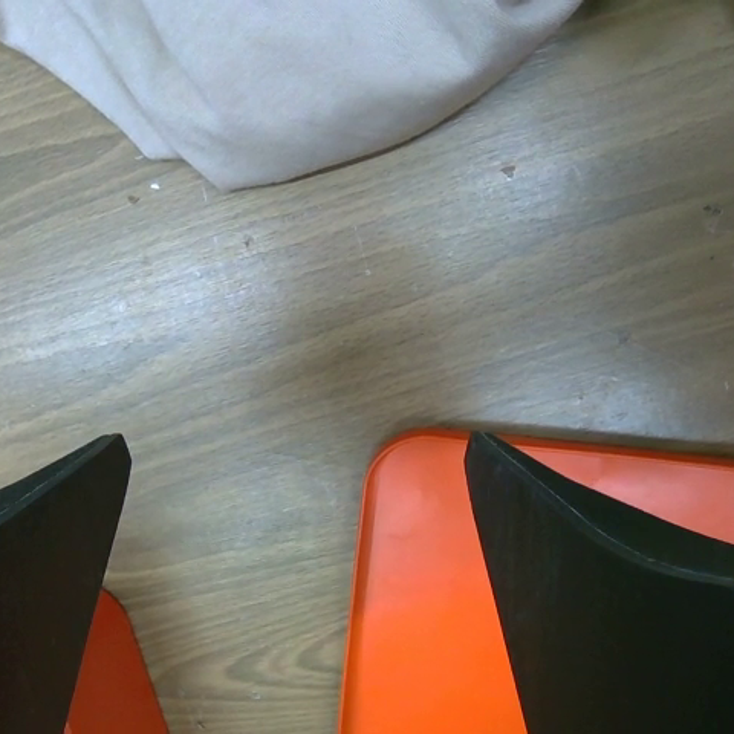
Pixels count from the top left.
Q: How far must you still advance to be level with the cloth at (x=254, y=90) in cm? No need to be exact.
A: 9
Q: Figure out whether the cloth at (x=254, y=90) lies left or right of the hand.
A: left
